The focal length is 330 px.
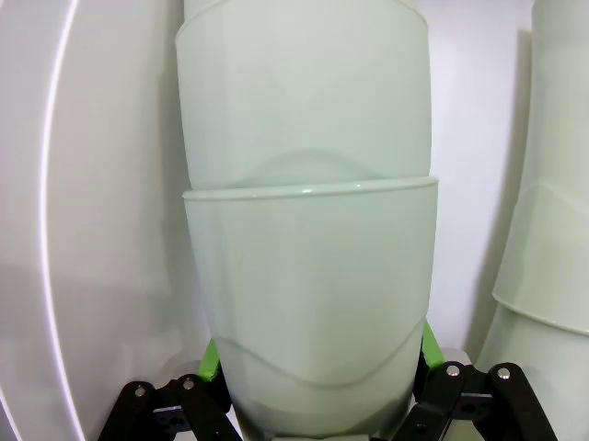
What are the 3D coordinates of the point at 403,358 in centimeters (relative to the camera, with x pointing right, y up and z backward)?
(3.2, -3.9, -9.0)

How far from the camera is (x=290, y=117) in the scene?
0.069m

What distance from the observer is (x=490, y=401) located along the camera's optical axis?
83mm

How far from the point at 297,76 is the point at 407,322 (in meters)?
0.069

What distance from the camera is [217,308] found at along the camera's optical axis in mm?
87

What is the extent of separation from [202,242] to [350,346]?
0.046m

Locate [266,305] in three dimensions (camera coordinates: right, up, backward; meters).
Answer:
(-0.007, -0.019, -0.079)

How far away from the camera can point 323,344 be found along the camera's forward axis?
8.0 cm

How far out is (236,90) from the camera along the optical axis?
0.230ft

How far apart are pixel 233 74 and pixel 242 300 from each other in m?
0.054

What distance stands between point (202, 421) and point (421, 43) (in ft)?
0.395

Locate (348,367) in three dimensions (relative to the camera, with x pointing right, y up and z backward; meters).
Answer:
(0.014, -0.037, -0.083)

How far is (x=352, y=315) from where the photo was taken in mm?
79

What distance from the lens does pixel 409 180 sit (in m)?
0.078

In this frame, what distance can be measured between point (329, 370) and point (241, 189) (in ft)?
0.169

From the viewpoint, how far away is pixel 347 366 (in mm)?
82

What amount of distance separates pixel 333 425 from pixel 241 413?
0.101ft

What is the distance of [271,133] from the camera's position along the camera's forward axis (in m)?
0.071
